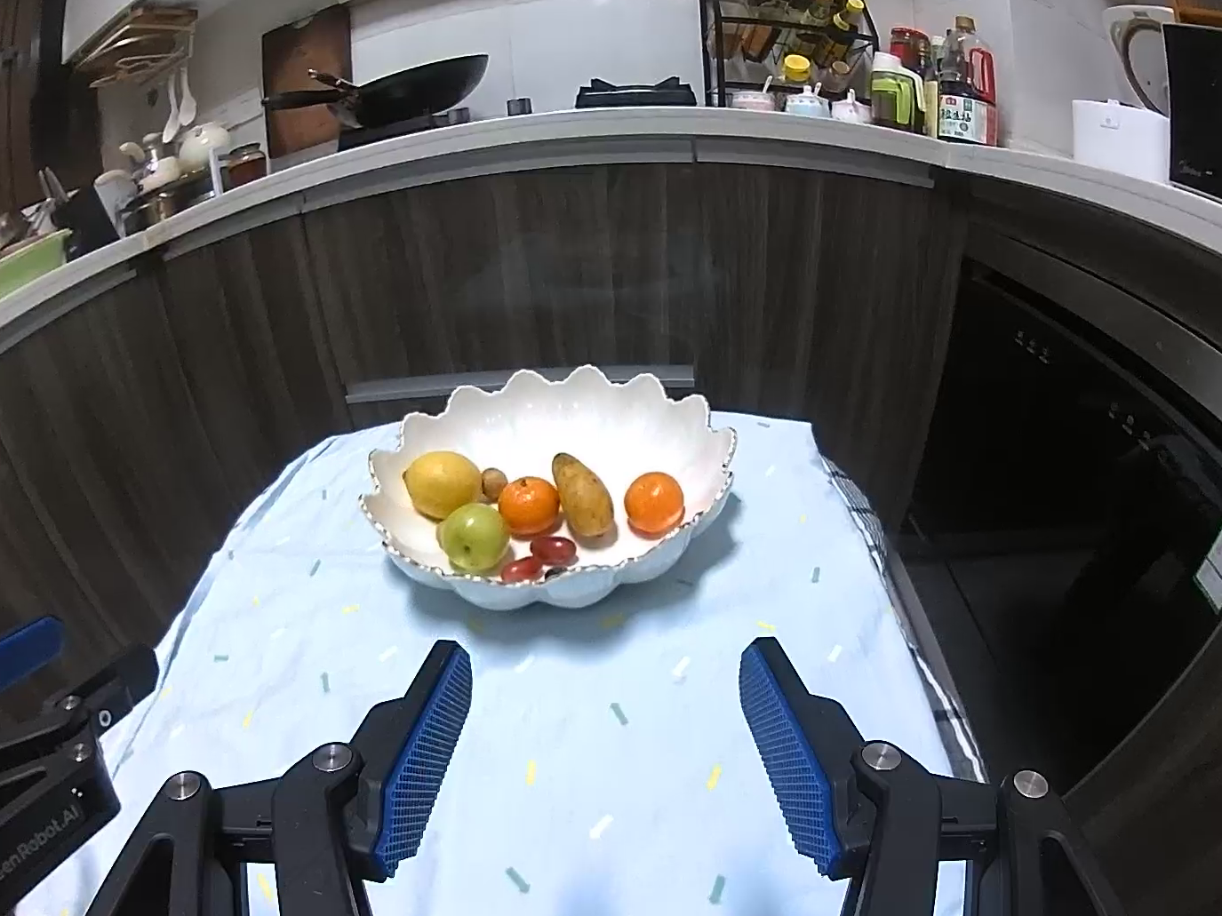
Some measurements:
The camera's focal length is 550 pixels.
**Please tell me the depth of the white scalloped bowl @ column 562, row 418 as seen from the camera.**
51.0 centimeters

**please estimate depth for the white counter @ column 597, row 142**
60.0 centimeters

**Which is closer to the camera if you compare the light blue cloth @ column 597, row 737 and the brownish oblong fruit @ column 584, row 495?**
the light blue cloth

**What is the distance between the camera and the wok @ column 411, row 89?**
70.6 centimeters

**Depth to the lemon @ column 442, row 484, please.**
40.4 centimeters

